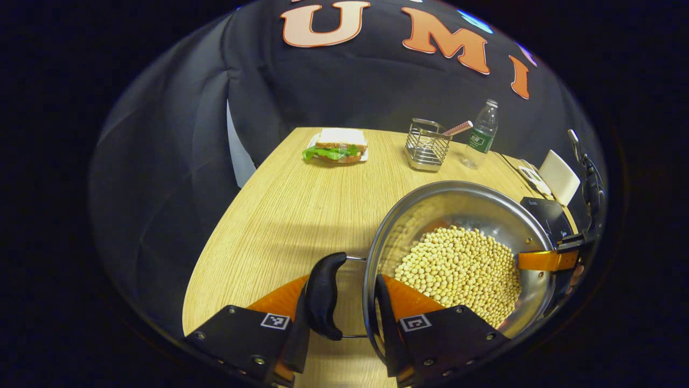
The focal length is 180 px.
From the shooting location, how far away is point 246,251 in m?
0.183

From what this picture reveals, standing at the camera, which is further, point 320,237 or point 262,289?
point 320,237

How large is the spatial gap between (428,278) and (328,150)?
0.293m

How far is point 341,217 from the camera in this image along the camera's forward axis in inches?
9.20

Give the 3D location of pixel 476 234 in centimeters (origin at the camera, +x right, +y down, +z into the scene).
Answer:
(19.4, 6.5, 18.9)

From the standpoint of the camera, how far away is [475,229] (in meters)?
0.193

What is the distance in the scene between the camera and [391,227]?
13.7 cm

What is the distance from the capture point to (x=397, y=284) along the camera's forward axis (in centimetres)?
10.5

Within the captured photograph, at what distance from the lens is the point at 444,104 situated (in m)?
0.435

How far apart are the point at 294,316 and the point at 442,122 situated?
0.678 m

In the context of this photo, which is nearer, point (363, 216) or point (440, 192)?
point (440, 192)

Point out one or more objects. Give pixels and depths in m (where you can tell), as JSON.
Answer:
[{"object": "pot", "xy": [457, 254], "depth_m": 0.170}, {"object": "sandwich", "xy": [339, 146], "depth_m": 0.317}, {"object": "wire holder", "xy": [428, 145]}, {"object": "bottle", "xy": [481, 134], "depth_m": 0.293}, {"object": "black handle", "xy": [324, 294]}]

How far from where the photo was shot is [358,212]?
243 millimetres

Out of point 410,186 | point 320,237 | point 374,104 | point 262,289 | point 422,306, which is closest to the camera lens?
point 422,306

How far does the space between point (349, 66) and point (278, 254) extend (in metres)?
0.575

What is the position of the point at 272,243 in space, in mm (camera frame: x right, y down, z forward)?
(-93, 70, 198)

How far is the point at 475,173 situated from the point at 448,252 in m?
0.280

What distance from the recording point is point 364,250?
7.67 inches
